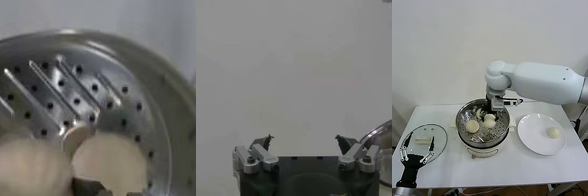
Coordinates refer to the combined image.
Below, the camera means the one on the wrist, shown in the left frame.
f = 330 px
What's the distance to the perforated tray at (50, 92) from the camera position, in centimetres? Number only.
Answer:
33.0
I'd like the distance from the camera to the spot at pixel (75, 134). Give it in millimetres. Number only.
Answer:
343
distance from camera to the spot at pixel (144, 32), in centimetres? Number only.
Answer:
51.1
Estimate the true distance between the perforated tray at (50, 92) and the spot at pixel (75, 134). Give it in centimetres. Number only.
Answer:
5.1
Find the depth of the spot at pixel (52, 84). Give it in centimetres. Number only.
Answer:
32.9
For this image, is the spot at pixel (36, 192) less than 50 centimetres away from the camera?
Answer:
Yes
